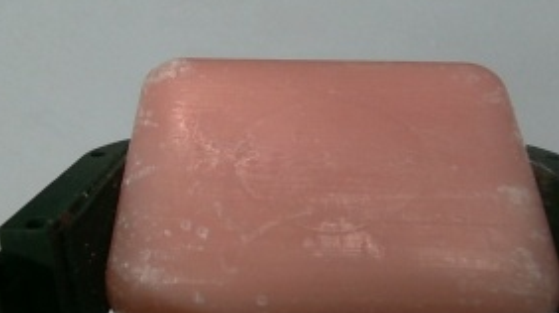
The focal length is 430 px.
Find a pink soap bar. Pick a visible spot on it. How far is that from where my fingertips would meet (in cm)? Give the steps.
Where the fingertips would meet: pixel (316, 173), depth ≈ 11.2 cm
Pink soap bar: pixel (332, 208), depth ≈ 7.0 cm
Ahead = object depth - fingertip depth = 7.0 - 11.2 = -4.2 cm
Right of the fingertips ≈ -0.1 cm
Down from the fingertips ≈ 0.3 cm
Total distance = √(ahead² + right² + down²) = √((-4.2)² + (-0.1)² + 0.3²) = 4.2 cm
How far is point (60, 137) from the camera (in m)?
0.23
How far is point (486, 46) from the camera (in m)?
0.22
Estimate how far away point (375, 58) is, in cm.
22.9
